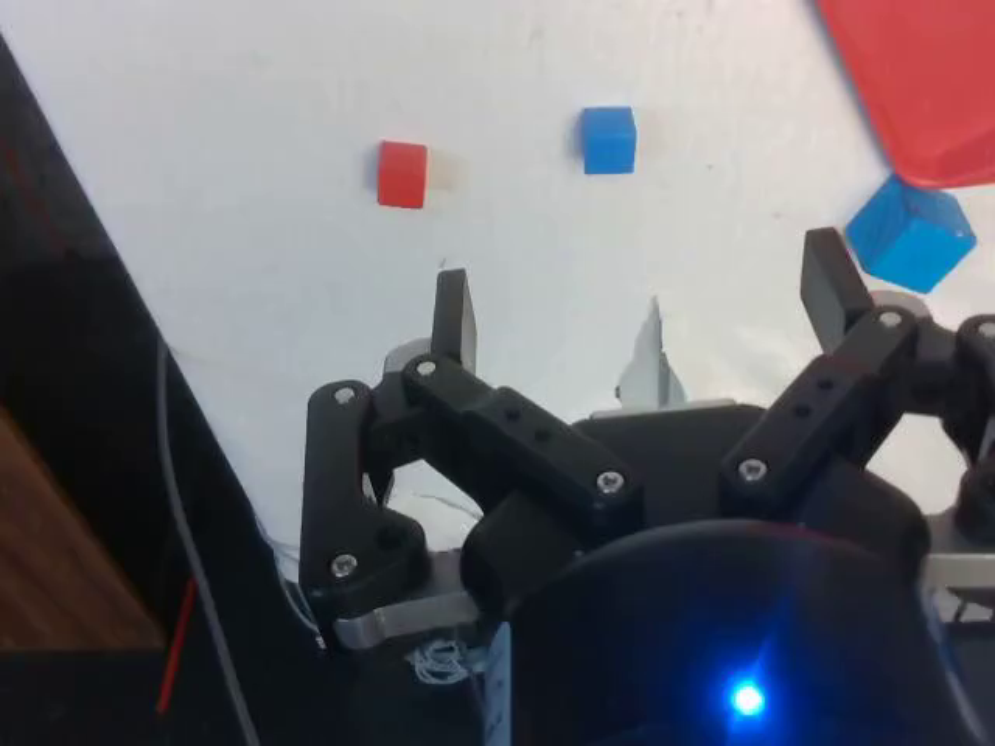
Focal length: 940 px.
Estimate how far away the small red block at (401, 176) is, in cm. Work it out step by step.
Real size: about 3.8 cm
Opposite edges: (399, 205), (404, 143)
Size in the image = sqrt((404 - 399)^2 + (205 - 143)^2) = 62 px
Depth = focal length * real size / size in the image = 940 * 3.8 / 62 = 57.6 cm
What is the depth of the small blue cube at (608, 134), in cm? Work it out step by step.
Real size: about 3.8 cm
Opposite edges: (608, 108), (608, 173)
Size in the image = 173 - 108 = 65 px
Depth = focal length * real size / size in the image = 940 * 3.8 / 65 = 55.0 cm
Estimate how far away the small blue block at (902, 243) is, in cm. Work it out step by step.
Real size: about 7.0 cm
Opposite edges: (873, 276), (947, 194)
Size in the image = sqrt((947 - 873)^2 + (276 - 194)^2) = 110 px
Depth = focal length * real size / size in the image = 940 * 7.0 / 110 = 59.8 cm
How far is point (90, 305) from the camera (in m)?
1.238
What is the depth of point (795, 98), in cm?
57.0
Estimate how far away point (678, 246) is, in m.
0.653
